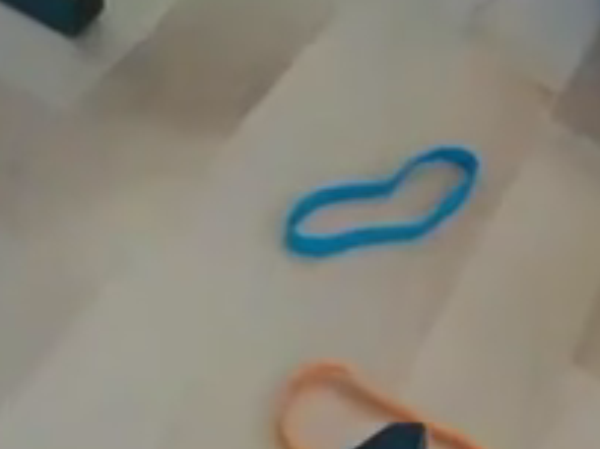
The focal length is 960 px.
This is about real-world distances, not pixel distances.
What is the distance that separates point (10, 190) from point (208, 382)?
8.8 centimetres

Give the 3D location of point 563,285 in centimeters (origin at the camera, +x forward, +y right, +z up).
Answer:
(33.0, 9.4, -2.1)

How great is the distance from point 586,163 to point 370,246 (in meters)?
0.101

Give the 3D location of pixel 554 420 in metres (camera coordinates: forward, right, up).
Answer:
(0.299, 0.083, -0.064)

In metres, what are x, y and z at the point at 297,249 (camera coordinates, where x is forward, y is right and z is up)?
(0.322, 0.001, -0.009)

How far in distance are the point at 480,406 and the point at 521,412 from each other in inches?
0.56

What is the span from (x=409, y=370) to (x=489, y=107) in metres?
0.124

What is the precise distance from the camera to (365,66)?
37.6 cm

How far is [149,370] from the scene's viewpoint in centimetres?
29.1

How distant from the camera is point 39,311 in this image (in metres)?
0.298

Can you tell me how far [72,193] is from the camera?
1.059ft

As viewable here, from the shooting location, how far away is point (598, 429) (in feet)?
0.981

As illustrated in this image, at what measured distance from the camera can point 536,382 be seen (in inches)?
12.06

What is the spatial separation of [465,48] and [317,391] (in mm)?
168

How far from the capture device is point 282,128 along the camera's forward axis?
1.155ft

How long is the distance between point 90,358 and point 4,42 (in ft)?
0.407

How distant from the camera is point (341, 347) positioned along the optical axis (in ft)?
0.998

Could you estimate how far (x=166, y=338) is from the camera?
0.298m
